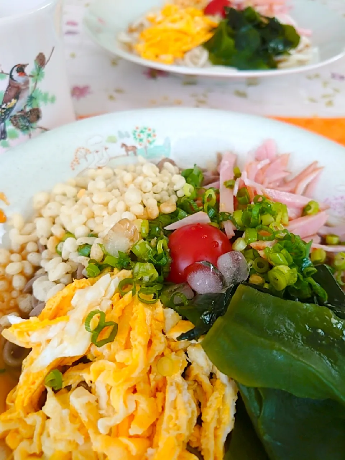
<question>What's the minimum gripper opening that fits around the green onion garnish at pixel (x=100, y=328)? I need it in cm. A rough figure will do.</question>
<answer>I'd estimate 1 cm.</answer>
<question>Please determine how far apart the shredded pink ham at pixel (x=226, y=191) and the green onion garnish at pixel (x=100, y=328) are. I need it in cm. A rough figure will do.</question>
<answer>About 9 cm.</answer>
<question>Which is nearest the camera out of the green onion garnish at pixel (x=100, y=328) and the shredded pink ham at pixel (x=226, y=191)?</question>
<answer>The nearer one is the green onion garnish.</answer>
